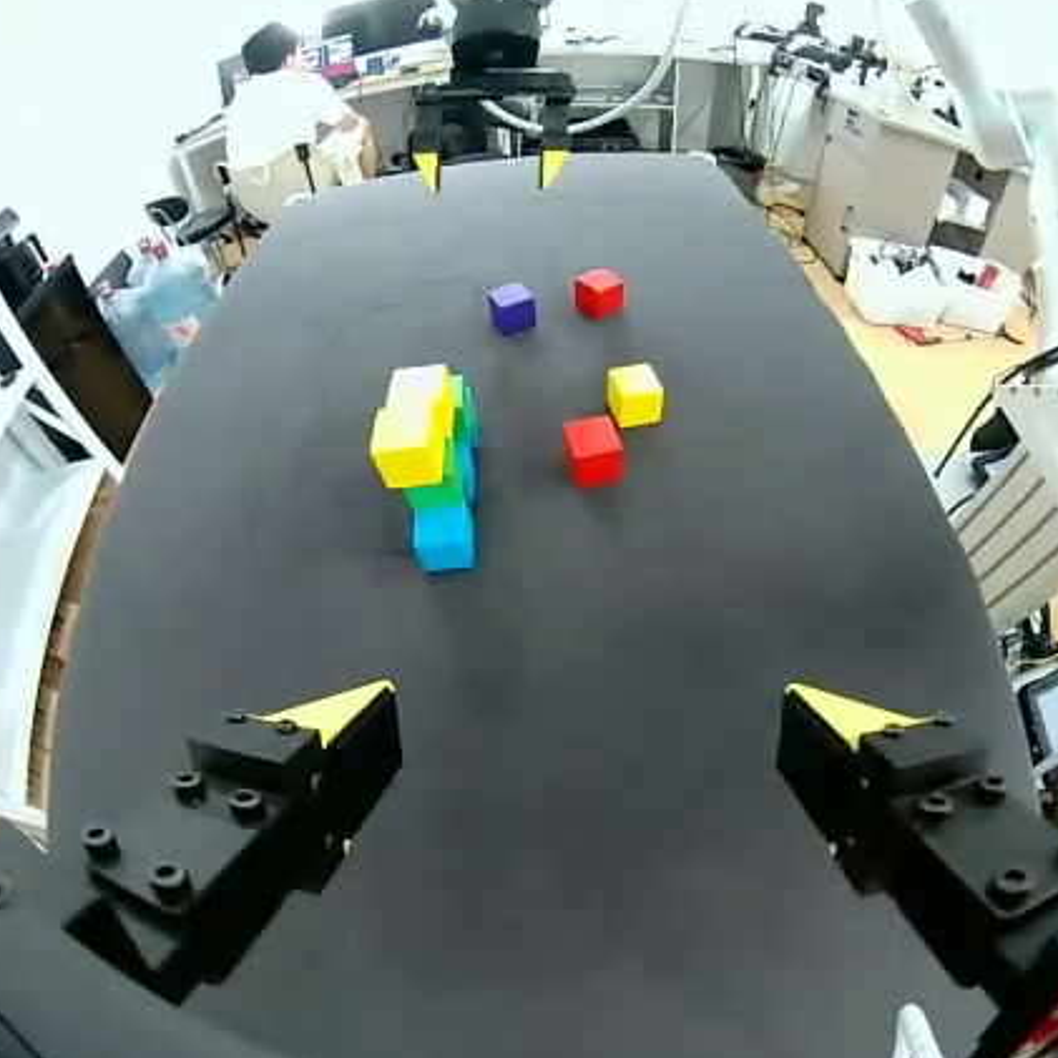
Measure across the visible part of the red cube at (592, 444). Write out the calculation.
Actual size ~ 4.3 cm
Endpoints: (587, 417), (600, 484)
Apparent size = sqrt((600 - 587)**2 + (484 - 417)**2) = 68 px
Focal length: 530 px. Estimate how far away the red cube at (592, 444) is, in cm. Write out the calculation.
Distance from the camera = focal length * actual size / apparent size = 530 * 4.3 / 68 = 33.5 cm
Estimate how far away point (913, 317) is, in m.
1.706
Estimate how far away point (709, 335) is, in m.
0.435
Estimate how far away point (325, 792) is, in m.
0.068
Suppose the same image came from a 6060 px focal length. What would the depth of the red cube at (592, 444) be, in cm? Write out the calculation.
Distance from the camera = focal length * actual size / apparent size = 6060 * 4.3 / 68 = 383.2 cm
